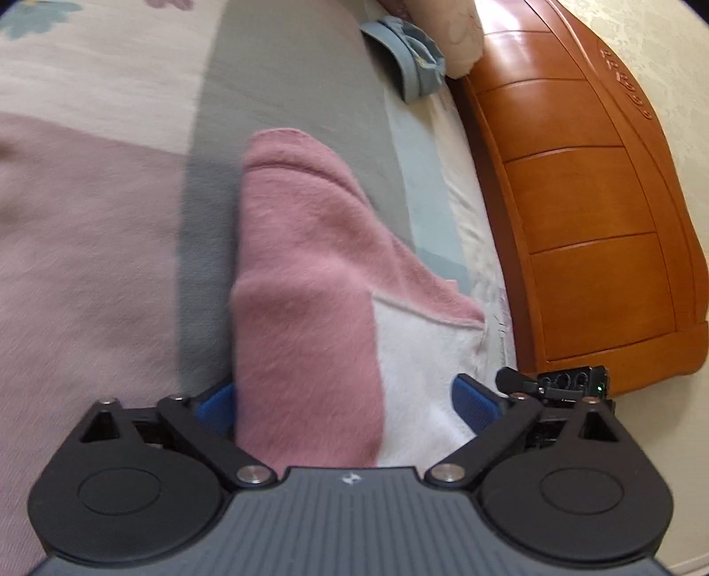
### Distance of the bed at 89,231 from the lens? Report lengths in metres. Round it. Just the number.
0.09

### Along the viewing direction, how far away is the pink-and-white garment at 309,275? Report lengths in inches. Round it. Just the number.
4

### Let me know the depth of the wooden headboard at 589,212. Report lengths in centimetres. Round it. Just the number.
63

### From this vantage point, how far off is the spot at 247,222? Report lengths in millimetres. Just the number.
118

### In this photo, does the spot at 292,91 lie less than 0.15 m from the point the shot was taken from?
no

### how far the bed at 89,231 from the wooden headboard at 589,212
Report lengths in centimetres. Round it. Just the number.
88

